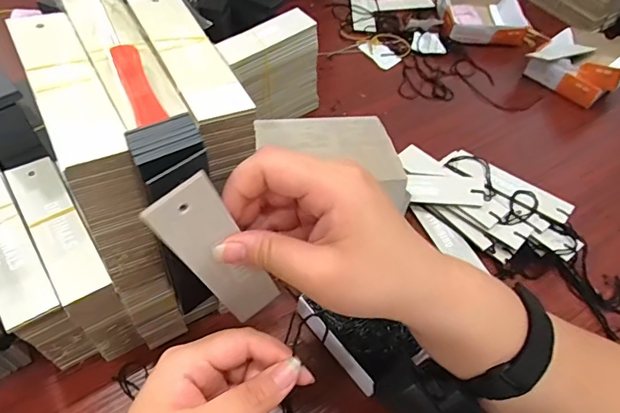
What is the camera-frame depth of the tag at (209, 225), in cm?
24.6
